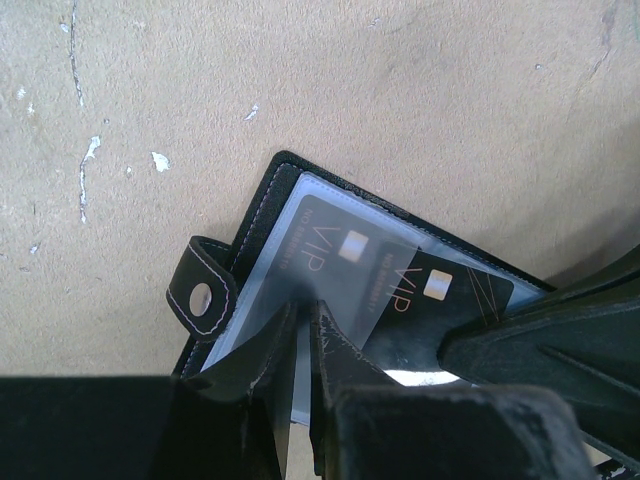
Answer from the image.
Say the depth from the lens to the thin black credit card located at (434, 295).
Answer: Roughly 162 millimetres from the viewpoint.
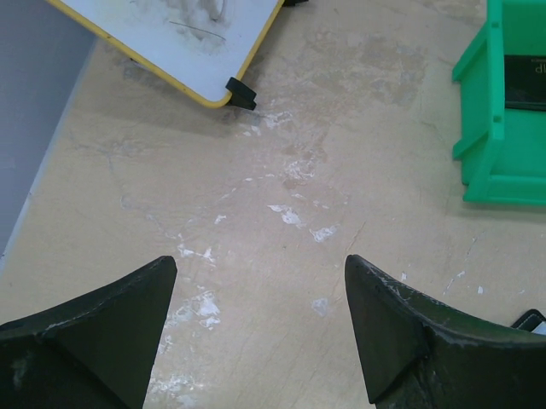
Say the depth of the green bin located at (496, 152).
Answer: Roughly 270 millimetres from the viewpoint.
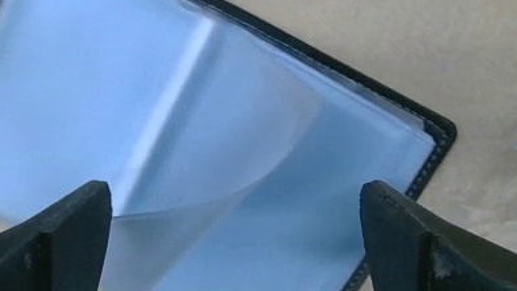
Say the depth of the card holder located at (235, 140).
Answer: Roughly 175 millimetres from the viewpoint.
